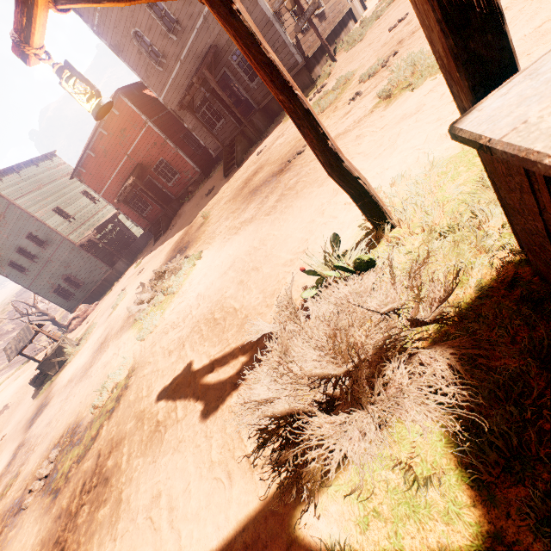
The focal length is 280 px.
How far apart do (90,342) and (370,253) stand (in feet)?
41.4

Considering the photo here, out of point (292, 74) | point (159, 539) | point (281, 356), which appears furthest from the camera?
point (292, 74)

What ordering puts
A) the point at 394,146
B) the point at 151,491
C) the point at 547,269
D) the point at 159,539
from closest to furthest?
1. the point at 547,269
2. the point at 159,539
3. the point at 151,491
4. the point at 394,146

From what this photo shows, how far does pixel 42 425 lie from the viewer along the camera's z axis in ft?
25.7

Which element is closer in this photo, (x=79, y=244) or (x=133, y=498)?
(x=133, y=498)

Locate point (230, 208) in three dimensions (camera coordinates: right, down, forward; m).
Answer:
(-1.36, -2.01, 8.30)

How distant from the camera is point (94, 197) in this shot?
87.5 ft

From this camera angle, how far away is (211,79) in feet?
39.3

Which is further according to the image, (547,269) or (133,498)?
(133,498)

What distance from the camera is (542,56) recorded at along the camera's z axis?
871mm

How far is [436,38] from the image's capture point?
0.94m

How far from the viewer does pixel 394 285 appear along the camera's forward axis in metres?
1.79

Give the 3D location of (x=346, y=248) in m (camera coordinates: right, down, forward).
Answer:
(0.72, -0.28, 2.80)

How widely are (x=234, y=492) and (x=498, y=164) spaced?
2.37m

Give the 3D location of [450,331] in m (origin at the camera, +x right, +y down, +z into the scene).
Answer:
(0.98, 0.32, 1.54)

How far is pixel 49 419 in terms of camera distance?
7699 mm

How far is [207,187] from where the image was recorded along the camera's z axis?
1579cm

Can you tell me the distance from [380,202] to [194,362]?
290 cm

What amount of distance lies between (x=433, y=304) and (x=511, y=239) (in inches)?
22.9

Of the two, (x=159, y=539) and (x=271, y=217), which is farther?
(x=271, y=217)

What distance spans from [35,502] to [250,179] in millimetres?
8640

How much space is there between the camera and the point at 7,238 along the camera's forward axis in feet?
72.6

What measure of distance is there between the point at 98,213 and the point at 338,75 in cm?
2506
